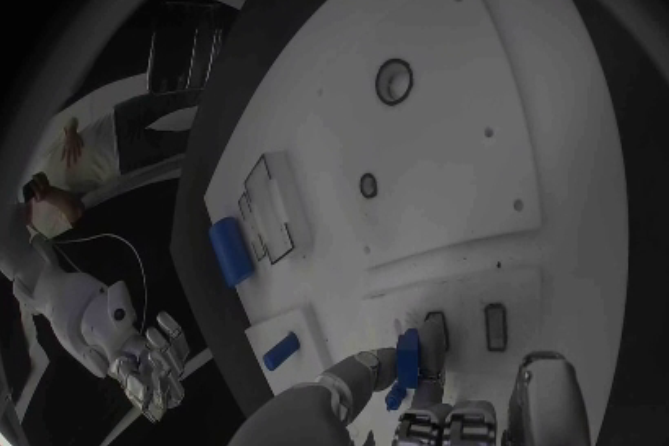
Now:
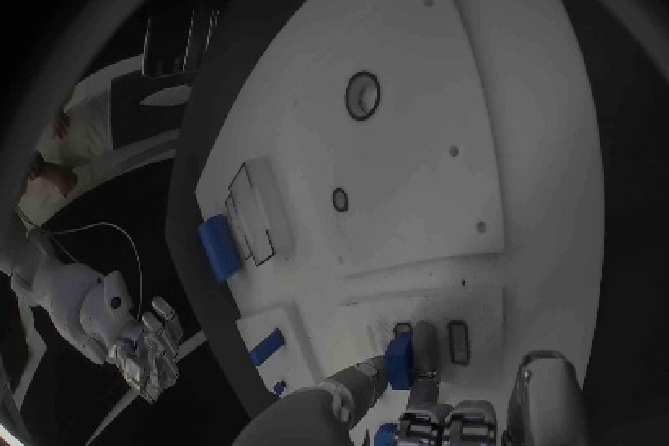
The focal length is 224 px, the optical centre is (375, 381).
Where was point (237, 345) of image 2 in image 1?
[246, 357]
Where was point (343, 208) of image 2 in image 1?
[371, 194]
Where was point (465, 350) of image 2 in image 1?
[503, 335]
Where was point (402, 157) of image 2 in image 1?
[435, 139]
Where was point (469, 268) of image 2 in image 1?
[504, 250]
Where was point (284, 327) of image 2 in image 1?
[300, 330]
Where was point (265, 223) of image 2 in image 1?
[283, 216]
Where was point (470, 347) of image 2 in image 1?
[508, 331]
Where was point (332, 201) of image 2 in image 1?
[359, 188]
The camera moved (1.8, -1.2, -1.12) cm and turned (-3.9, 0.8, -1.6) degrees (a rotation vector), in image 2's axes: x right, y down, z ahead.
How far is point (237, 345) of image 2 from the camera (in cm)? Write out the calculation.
In image 1: (246, 357)
Lens distortion: too large to triangulate
Depth ≈ 39.1 cm
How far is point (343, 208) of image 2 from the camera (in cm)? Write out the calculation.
In image 1: (371, 194)
Lens distortion: too large to triangulate
Depth ≈ 11.8 cm
